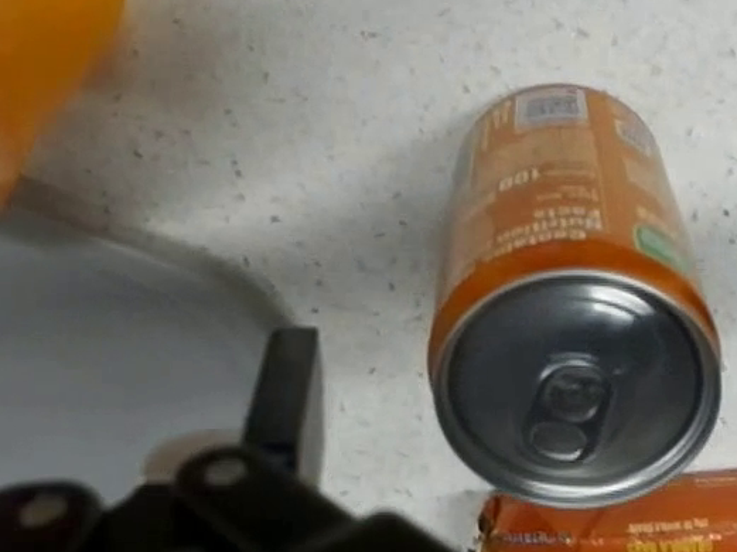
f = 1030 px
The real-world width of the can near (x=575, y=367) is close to 4.9cm.
